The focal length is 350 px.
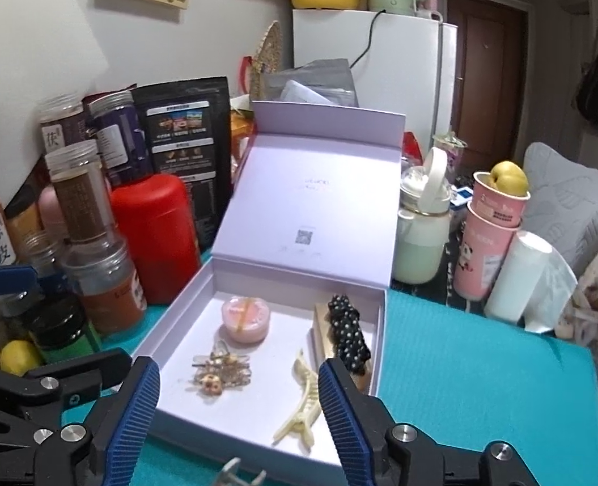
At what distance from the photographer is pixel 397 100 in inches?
38.68

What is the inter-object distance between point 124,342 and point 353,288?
279 mm

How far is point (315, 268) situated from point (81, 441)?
1.163 feet

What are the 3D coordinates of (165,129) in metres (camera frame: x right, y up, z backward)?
(-0.177, 0.161, -0.439)

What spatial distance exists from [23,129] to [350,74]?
554 mm

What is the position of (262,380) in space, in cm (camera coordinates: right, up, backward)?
(-3.5, -14.1, -33.7)

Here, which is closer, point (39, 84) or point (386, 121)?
point (39, 84)

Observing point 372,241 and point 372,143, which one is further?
point 372,143

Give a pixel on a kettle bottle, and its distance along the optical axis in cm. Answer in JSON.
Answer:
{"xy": [424, 224], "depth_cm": 44.8}

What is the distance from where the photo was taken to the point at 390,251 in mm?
411

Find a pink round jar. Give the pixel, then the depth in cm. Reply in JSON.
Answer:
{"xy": [246, 318], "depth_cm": 36.9}

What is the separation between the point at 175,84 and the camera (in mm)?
428

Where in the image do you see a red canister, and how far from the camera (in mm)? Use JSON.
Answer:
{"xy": [157, 236], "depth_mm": 382}

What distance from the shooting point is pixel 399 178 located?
0.46 meters

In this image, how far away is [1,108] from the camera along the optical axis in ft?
0.89

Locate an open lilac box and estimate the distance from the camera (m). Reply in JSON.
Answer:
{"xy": [190, 304], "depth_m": 0.387}

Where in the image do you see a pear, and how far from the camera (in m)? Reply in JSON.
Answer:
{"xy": [509, 180], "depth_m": 0.385}

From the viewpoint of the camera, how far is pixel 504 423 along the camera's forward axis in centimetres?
29.3

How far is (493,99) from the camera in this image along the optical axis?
306.8cm

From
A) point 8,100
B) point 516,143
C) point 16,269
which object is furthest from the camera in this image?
point 516,143

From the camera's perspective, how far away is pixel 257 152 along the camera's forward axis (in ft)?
1.66

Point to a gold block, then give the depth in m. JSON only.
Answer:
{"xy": [322, 329], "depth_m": 0.357}

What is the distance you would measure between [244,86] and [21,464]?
0.97 m
